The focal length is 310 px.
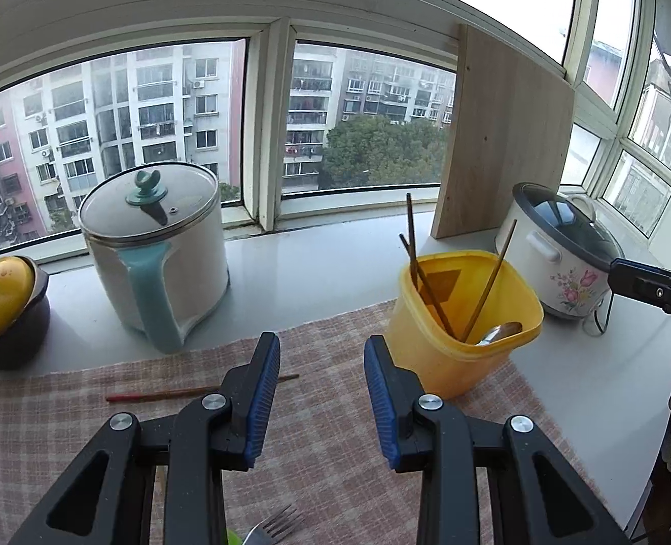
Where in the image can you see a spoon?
(501, 333)

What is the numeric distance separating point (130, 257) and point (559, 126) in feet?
3.129

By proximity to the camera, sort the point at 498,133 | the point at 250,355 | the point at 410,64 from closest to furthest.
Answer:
the point at 250,355
the point at 410,64
the point at 498,133

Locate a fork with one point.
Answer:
(268, 535)

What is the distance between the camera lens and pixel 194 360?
0.318 metres

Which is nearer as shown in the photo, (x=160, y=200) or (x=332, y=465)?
(x=332, y=465)

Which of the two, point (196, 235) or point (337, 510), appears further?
point (196, 235)

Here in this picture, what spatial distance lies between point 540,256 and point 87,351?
655 millimetres

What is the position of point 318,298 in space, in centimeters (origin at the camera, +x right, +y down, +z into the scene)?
(-2.3, 3.5, 42.7)

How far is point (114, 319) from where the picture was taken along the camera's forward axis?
0.332 m

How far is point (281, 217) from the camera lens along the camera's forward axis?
1.762ft

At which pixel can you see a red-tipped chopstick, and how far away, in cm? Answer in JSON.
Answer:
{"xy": [167, 394], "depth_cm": 27.6}

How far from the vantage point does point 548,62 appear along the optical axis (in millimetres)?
565

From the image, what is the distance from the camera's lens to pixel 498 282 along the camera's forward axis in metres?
0.319

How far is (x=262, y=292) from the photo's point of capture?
417mm

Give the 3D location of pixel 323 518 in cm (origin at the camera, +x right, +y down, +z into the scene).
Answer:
(-0.7, 22.4, 21.9)

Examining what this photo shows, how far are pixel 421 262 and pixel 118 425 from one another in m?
0.275

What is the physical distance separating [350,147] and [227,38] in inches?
11.91

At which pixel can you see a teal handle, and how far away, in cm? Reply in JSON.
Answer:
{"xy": [156, 253], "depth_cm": 24.2}

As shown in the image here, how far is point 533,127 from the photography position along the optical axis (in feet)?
1.841

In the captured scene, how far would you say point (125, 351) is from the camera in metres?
0.303
